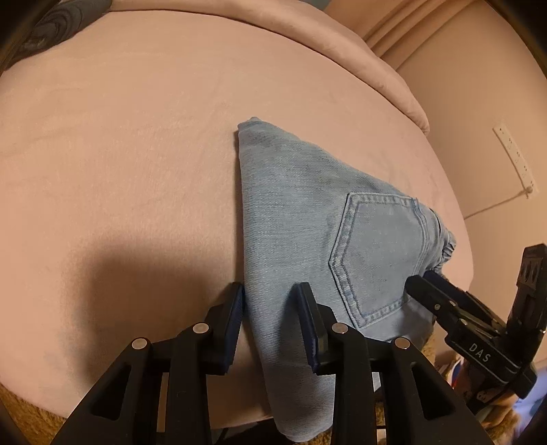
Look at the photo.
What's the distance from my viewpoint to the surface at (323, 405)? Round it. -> 10 cm
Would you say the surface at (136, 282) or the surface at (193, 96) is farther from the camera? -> The surface at (193, 96)
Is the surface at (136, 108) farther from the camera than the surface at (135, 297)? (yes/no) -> Yes
